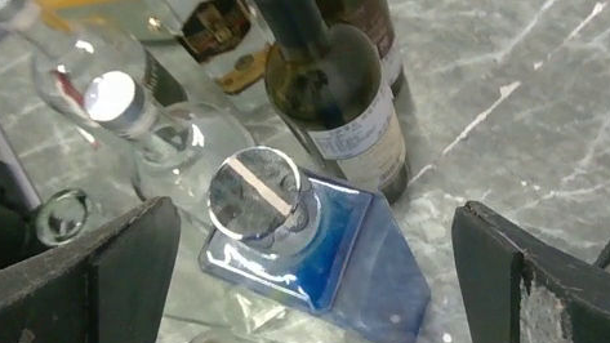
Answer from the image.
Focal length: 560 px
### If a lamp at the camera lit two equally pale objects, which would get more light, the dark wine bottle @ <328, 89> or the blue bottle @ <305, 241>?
the blue bottle

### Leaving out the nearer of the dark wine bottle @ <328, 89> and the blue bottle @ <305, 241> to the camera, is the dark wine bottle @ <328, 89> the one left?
yes

